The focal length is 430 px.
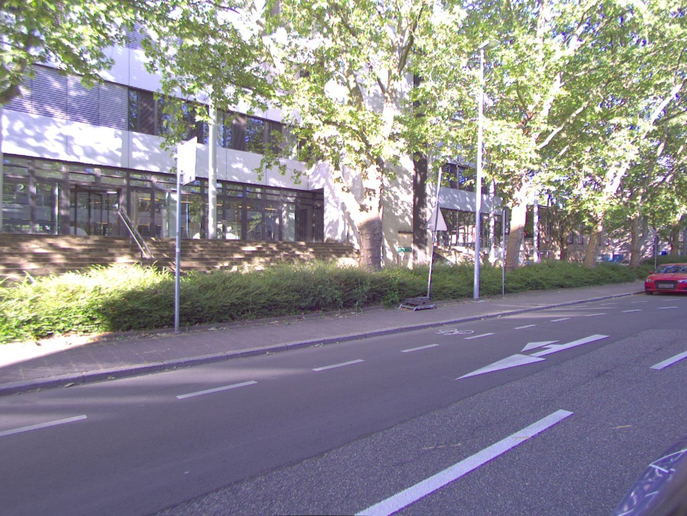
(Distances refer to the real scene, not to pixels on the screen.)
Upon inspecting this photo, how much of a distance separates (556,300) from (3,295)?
15.8m

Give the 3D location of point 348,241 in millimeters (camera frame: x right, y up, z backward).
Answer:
(257, 861, -23239)

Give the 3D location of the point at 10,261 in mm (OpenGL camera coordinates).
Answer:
(-9774, -87, -11993)

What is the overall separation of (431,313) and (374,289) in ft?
5.39

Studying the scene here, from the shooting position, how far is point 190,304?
854cm

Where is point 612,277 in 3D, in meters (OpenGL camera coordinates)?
(14.62, -1.01, -24.12)

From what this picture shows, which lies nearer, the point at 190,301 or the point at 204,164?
the point at 190,301

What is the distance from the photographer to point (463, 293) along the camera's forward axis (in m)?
15.0

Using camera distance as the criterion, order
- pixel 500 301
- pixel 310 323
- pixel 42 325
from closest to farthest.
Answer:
pixel 42 325, pixel 310 323, pixel 500 301

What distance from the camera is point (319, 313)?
1053cm

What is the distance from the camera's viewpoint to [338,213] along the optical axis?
24.3 metres

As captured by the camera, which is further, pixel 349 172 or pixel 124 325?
pixel 349 172

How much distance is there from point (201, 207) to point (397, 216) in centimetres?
1088

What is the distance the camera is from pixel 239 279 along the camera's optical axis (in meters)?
10.2

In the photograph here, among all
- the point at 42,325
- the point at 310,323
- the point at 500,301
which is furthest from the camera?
the point at 500,301

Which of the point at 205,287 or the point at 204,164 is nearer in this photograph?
the point at 205,287

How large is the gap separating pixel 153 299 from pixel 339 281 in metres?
4.80

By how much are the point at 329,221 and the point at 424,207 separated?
19.4ft

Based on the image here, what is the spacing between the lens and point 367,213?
42.1 feet

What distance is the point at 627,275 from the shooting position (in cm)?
2632

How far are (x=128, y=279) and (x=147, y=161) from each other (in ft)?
43.3

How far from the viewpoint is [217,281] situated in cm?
960

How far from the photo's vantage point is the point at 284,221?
26874 mm
